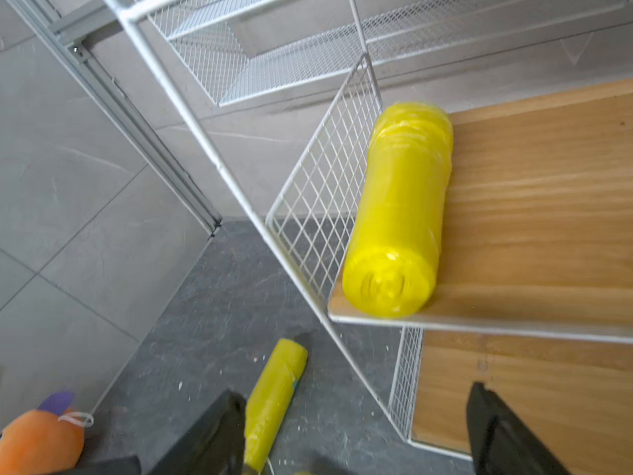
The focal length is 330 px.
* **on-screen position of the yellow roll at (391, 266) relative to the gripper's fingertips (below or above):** above
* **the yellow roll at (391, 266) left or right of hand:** right
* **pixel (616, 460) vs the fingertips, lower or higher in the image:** lower
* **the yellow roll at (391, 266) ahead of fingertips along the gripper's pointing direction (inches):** 2.6
